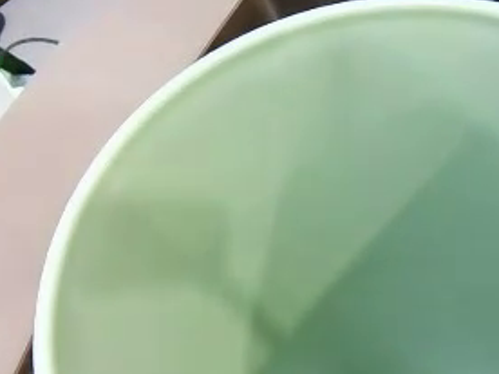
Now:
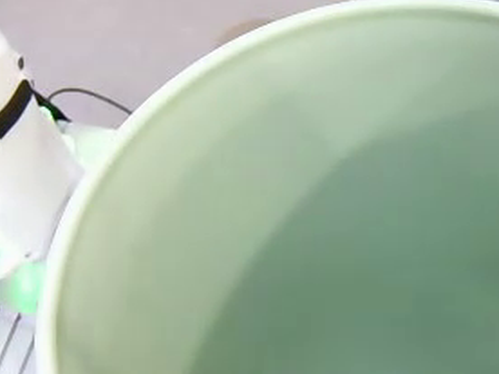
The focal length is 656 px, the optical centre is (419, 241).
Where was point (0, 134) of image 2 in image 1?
out of view
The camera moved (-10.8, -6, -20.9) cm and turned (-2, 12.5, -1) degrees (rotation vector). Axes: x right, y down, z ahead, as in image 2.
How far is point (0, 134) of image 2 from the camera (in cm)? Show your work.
Match in image 1: out of view, so can't triangulate
Depth ~ 47.8 cm
